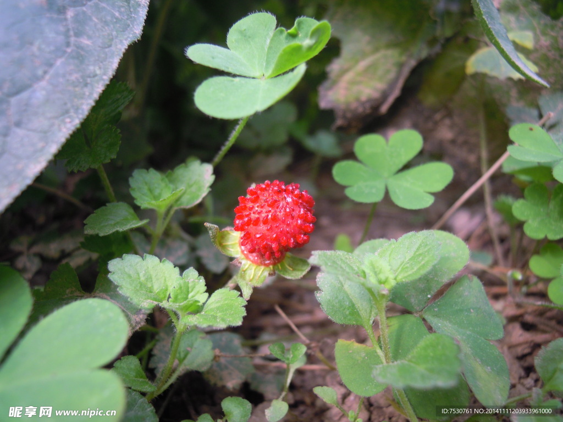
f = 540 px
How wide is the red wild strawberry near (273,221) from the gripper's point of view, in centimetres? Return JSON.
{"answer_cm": 1.3}
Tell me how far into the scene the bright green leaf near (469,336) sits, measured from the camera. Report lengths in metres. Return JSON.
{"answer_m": 0.072}
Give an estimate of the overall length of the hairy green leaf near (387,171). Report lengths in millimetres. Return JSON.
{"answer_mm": 21}
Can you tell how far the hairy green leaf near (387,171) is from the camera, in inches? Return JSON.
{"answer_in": 3.8}
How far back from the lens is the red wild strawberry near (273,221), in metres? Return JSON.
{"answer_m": 0.075}
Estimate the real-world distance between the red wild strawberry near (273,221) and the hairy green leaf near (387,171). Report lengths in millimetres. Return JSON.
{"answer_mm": 31}
